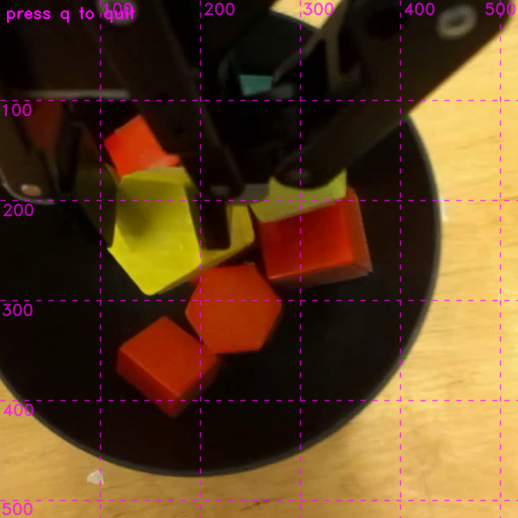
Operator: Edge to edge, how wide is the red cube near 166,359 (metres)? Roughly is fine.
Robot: Approximately 0.03 m.
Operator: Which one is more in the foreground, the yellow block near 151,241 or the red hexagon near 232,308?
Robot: The yellow block.
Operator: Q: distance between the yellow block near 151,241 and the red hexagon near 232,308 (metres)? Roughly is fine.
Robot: Approximately 0.05 m.
